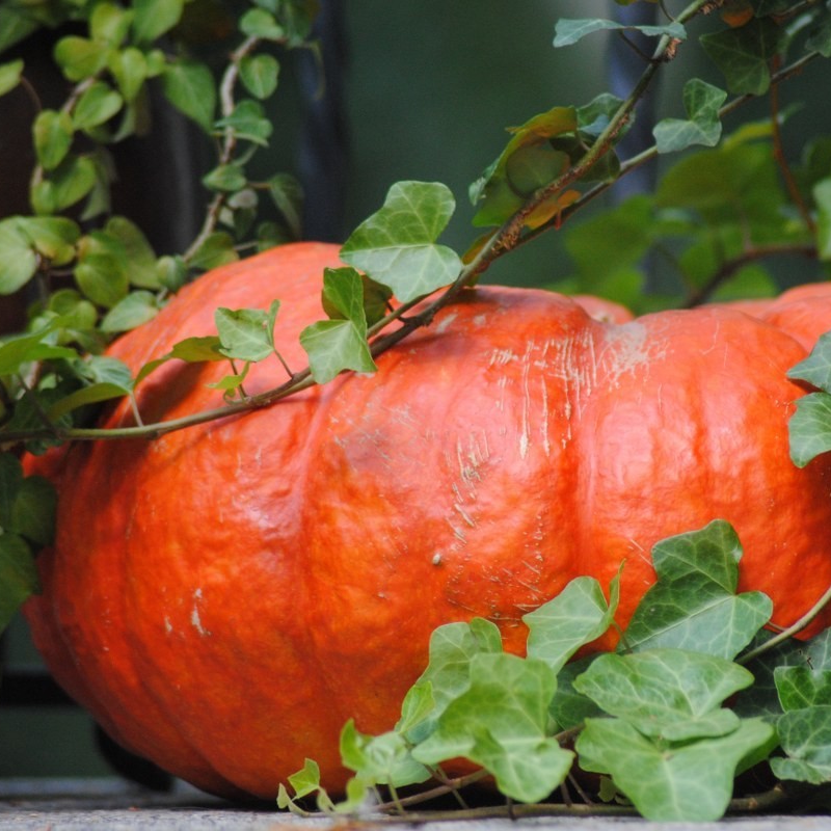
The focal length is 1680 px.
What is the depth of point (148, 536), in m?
0.667
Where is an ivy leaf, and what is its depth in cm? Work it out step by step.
Location: (669, 768)
Edge pixels: (580, 760), (761, 750)
Span in the image = √((761 − 580)² + (760 − 750)²) = 181 px
Physical span ≈ 5.9 cm
Depth = focal length × physical span ÷ span in the image = 1680 × 5.9 ÷ 181 = 54.8 cm
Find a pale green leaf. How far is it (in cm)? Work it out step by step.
Location: (698, 596)
Edge pixels: (638, 650), (739, 543)
Span in the image = √((739 − 638)² + (650 − 543)²) = 147 px
Physical span ≈ 5.3 cm
Depth = focal length × physical span ÷ span in the image = 1680 × 5.3 ÷ 147 = 60.6 cm
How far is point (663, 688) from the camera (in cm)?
58.2
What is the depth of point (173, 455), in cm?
67.0
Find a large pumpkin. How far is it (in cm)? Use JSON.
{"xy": [521, 496], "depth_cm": 62.5}
